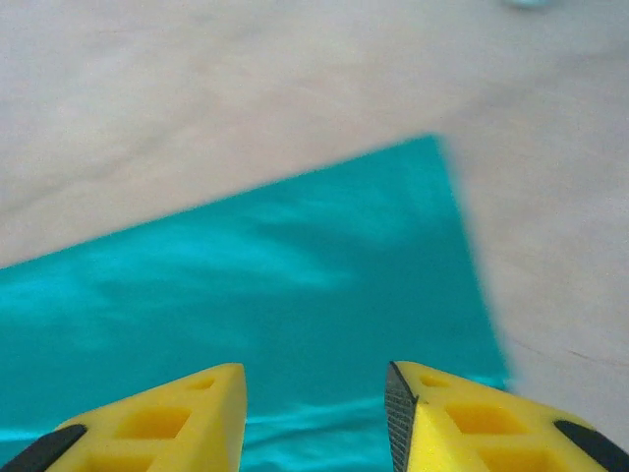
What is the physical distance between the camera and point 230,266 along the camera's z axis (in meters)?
0.200

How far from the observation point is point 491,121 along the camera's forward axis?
0.185 m

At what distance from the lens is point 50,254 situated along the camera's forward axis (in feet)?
0.738

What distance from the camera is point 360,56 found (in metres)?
0.205

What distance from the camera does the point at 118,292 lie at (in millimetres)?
211

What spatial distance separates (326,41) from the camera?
0.691ft

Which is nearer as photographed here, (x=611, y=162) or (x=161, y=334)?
(x=611, y=162)

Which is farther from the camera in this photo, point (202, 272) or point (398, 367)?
point (202, 272)

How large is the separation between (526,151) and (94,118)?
0.242 m

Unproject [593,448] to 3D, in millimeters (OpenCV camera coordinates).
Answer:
(41, 31, 56)

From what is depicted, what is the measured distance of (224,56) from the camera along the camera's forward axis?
8.77 inches

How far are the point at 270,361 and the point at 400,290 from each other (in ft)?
0.234

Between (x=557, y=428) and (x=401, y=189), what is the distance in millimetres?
139

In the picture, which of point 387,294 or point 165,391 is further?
point 387,294

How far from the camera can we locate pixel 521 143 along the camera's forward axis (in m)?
0.181

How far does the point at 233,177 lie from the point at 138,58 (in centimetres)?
10.4

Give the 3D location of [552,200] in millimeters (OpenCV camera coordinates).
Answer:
(110, -17, 174)
